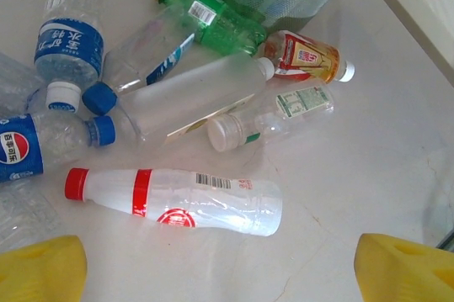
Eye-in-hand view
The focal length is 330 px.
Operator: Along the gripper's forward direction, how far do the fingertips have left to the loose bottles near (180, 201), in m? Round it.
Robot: The loose bottles near (180, 201) is 0.17 meters ahead.
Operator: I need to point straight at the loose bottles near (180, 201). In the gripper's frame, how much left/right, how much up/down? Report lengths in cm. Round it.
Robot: Move the gripper 3 centimeters to the left and 12 centimeters down.
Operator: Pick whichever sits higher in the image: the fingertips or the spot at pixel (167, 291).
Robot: In the image, the fingertips appear higher than the spot at pixel (167, 291).
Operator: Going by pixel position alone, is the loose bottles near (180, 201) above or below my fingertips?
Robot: The loose bottles near (180, 201) appears above the fingertips in the 2D image.
